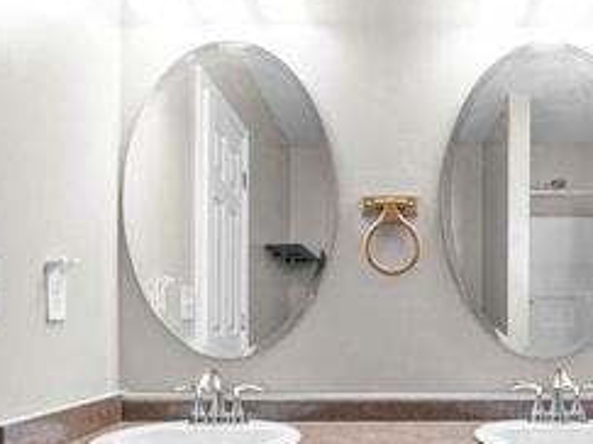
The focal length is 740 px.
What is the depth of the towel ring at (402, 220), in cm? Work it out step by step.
Opposite edges: (392, 194), (392, 277)
True span ~ 23.0 cm
Apparent span = 277 - 194 = 83 px
Distance = focal length * true span / apparent span = 740 * 23.0 / 83 = 205.1 cm
